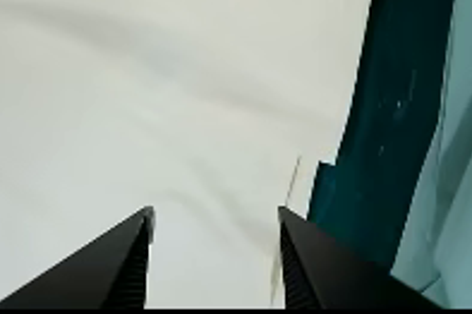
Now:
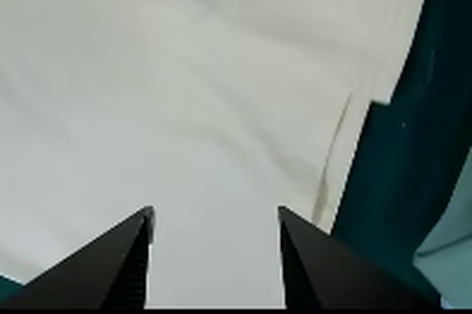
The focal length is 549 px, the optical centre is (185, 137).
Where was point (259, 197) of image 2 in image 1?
[226, 253]
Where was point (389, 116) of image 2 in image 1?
[341, 176]
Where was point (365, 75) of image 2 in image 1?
[317, 138]
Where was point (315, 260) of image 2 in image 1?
on the gripper
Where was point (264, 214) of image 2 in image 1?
[231, 269]
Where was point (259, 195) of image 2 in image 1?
[226, 251]
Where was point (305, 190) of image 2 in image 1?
[268, 246]
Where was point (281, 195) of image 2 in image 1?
[246, 251]
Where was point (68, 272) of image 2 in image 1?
on the gripper
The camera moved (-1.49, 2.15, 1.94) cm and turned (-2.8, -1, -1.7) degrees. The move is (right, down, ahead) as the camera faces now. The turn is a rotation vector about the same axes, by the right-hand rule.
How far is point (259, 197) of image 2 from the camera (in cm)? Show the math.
Same point in image 1: (226, 253)
Lens distortion: small
Corrected for the turn = (226, 253) rotated by (2.8, 1, 1.7) degrees = (232, 227)
Shift in y = 227 - 197 = 30 px
Pixels from centre = 227 - 137 = 90 px
Depth = (focal length * move down - pixels from centre * move ahead) / shift = (549 * 2.15 - 90 * 1.94) / 30 = (1180.35 - 174.6) / 30 = 1005.75 / 30 = 33.5 cm
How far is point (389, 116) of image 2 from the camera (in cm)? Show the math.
Same point in image 1: (341, 176)
Lens distortion: small
Corrected for the turn = (341, 176) rotated by (2.8, 1, 1.7) degrees = (350, 154)
Shift in x = 350 - 389 = -39 px
Pixels from centre = 350 - 185 = 165 px
Depth = (focal length * move right - pixels from centre * move ahead) / shift = (549 * (-1.49) - 165 * 1.94) / (-39) = (-818.01 - 320.1) / (-39) = -1138.11 / (-39) = 29.2 cm
